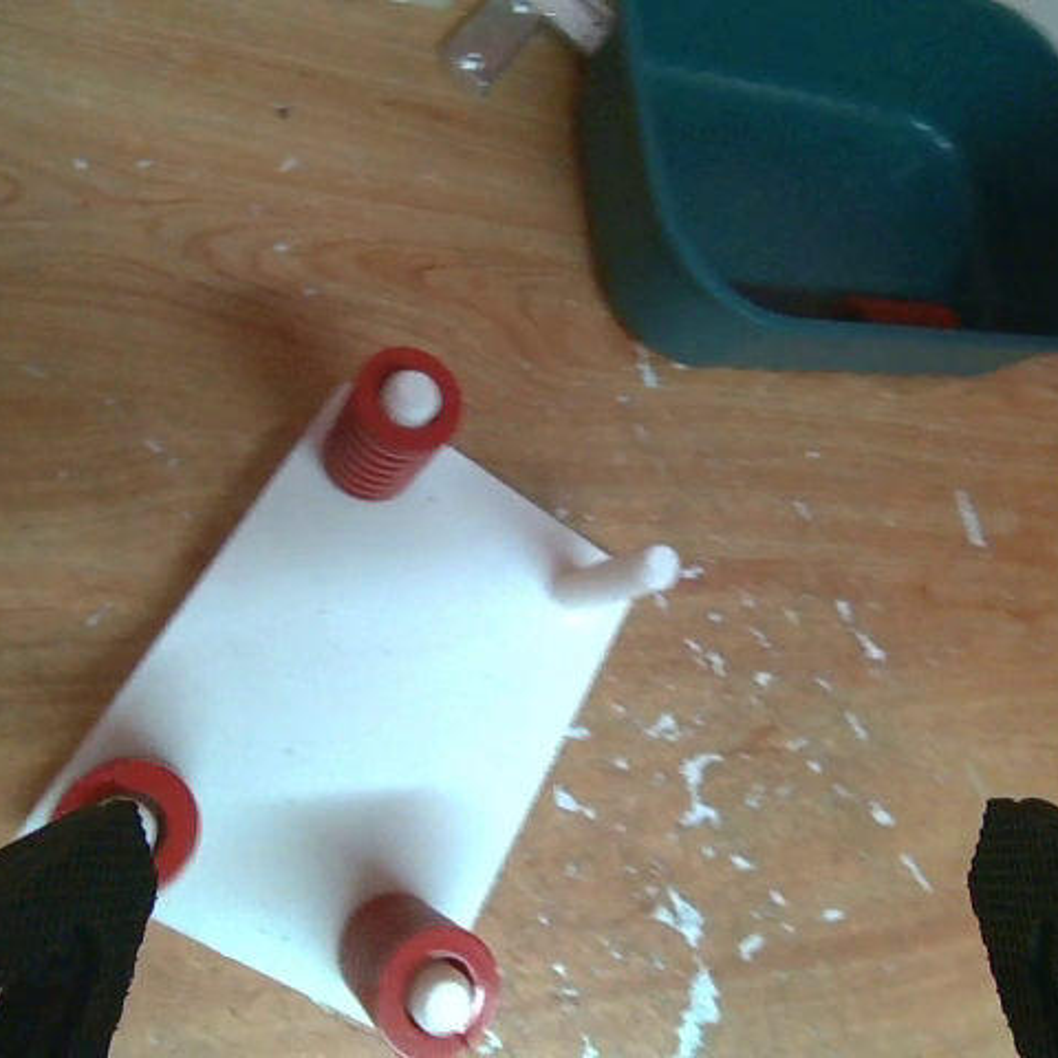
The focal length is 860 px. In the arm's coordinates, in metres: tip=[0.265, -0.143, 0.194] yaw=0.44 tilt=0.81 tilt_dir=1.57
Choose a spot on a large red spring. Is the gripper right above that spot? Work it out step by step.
Large red spring: pixel (408, 959)
Where the gripper would land: (324, 802)
Offset right in the picture ≈ 0.013 m
Offset up in the picture ≈ -0.034 m
Picture right, in the arm's axes = (cos(yaw), sin(yaw)) = (cos(0.44), sin(0.44)) = (0.905, 0.426)
Picture up, in the arm's axes = (-sin(yaw), cos(yaw)) = (-0.426, 0.905)
Move = offset right × picture right + offset up × picture up = 0.013 × (0.905, 0.426) + (-0.034) × (-0.426, 0.905) = (0.026, -0.025) m
Target = tip + move = (0.265, -0.143) + (0.026, -0.025) = (0.291, -0.168) m
Distance to move = √(0.026² + (-0.025)²) = 0.036 m
Lined up (within 0.02 m)? 0.036 ≥ 0.02, so no
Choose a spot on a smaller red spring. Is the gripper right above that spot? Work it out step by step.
Smaller red spring: pixel (373, 457)
Where the gripper would land: (324, 802)
Offset right in the picture ≈ 0.001 m
Offset up in the picture ≈ 0.090 m
Picture right, in the arm's axes = (cos(yaw), sin(yaw)) = (cos(0.44), sin(0.44)) = (0.905, 0.426)
Picture up, in the arm's axes = (-sin(yaw), cos(yaw)) = (-0.426, 0.905)
Move = offset right × picture right + offset up × picture up = 0.001 × (0.905, 0.426) + 0.090 × (-0.426, 0.905) = (-0.037, 0.082) m
Target = tip + move = (0.265, -0.143) + (-0.037, 0.082) = (0.228, -0.061) m
Distance to move = √((-0.037)² + 0.082²) = 0.090 m
Lined up (within 0.02 m)? 0.090 ≥ 0.02, so no
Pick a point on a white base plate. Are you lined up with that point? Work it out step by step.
White base plate: pixel (364, 688)
Where the gripper would land: (324, 802)
Offset right in the picture ≈ 0.010 m
Offset up in the picture ≈ 0.032 m
Picture right, in the arm's axes = (cos(yaw), sin(yaw)) = (cos(0.44), sin(0.44)) = (0.905, 0.426)
Picture up, in the arm's axes = (-sin(yaw), cos(yaw)) = (-0.426, 0.905)
Move = offset right × picture right + offset up × picture up = 0.010 × (0.905, 0.426) + 0.032 × (-0.426, 0.905) = (-0.005, 0.033) m
Target = tip + move = (0.265, -0.143) + (-0.005, 0.033) = (0.260, -0.110) m
Distance to move = √((-0.005)² + 0.033²) = 0.033 m
Lined up (within 0.02 m)? 0.033 ≥ 0.02, so no
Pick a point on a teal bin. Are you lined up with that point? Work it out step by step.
Teal bin: pixel (838, 186)
Where the gripper would land: (324, 802)
Offset right in the picture ≈ 0.218 m
Offset up in the picture ≈ 0.272 m
Picture right, in the arm's axes = (cos(yaw), sin(yaw)) = (cos(0.44), sin(0.44)) = (0.905, 0.426)
Picture up, in the arm's axes = (-sin(yaw), cos(yaw)) = (-0.426, 0.905)
Move = offset right × picture right + offset up × picture up = 0.218 × (0.905, 0.426) + 0.272 × (-0.426, 0.905) = (0.081, 0.339) m
Target = tip + move = (0.265, -0.143) + (0.081, 0.339) = (0.346, 0.196) m
Distance to move = √(0.081² + 0.339²) = 0.349 m
Lined up (within 0.02 m)? 0.349 ≥ 0.02, so no
